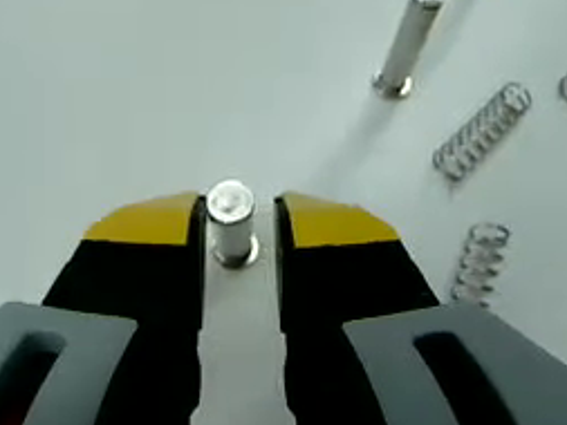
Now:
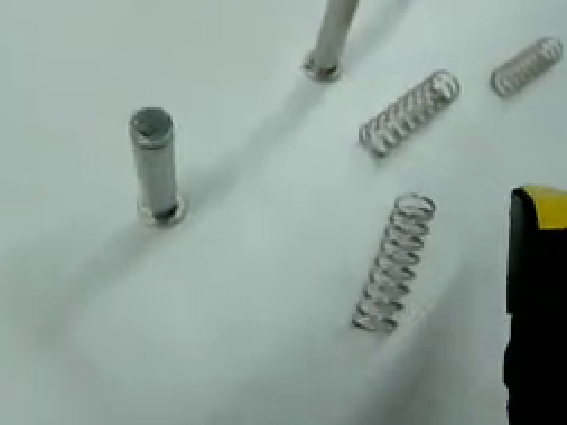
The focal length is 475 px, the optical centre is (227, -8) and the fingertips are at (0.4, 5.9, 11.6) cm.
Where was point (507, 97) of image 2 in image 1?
out of view
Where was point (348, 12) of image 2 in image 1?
[421, 34]
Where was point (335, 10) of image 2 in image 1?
[406, 32]
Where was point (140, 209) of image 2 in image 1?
[215, 254]
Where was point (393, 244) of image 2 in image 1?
[468, 276]
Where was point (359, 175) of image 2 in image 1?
[434, 202]
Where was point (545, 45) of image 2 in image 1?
out of view
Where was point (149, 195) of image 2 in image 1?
[223, 242]
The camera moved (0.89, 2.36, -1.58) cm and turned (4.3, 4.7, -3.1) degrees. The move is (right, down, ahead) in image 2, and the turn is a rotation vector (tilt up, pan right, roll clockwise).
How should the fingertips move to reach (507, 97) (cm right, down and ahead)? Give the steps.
In image 1: out of view, so can't triangulate
Estimated depth ≈ 20.1 cm
Right of the camera ≈ 13.8 cm
Down from the camera ≈ 5.2 cm
Offset = (right, down, depth) - fingertips = (13.8, 5.2, 20.1) - (0.4, 5.9, 11.6) = (13.4, -0.7, 8.5) cm
Between the fingers? no
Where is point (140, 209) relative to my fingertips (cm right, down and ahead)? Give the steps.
In image 1: (215, 254)
Lens distortion: too large to triangulate
Estimated depth ≈ 15.5 cm
Right of the camera ≈ -3.1 cm
Down from the camera ≈ 7.8 cm
Offset = (right, down, depth) - fingertips = (-3.1, 7.8, 15.5) - (0.4, 5.9, 11.6) = (-3.5, 1.9, 3.9) cm
Between the fingers? no
